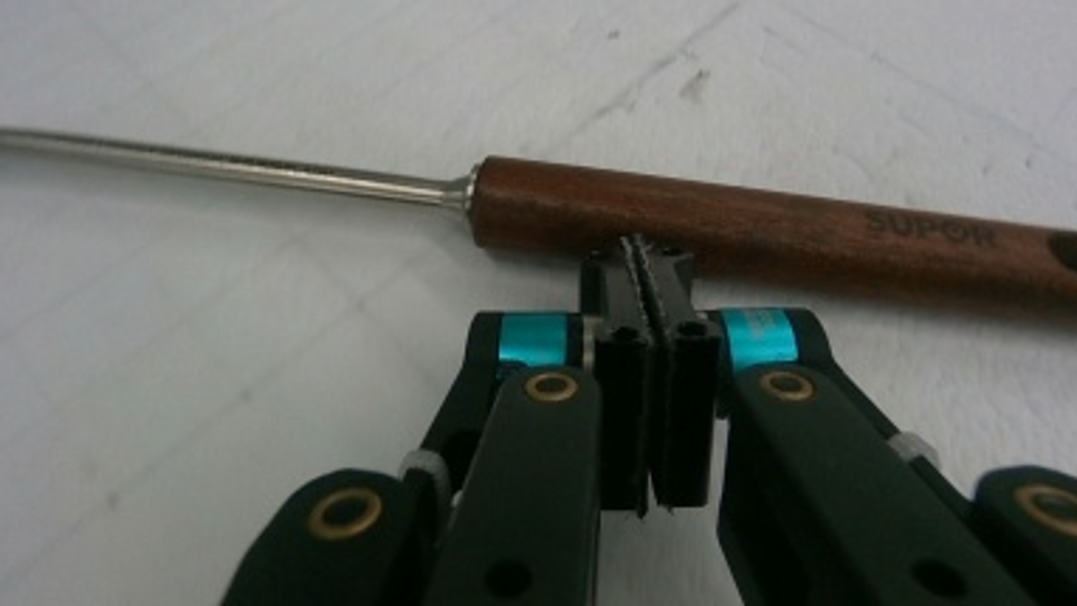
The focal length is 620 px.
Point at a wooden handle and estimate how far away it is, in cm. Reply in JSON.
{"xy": [934, 260], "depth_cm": 10.6}
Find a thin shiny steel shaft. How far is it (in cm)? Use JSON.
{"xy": [145, 156], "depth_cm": 12.7}
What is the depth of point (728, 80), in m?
0.142
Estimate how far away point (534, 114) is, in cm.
13.5
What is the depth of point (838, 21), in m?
0.153
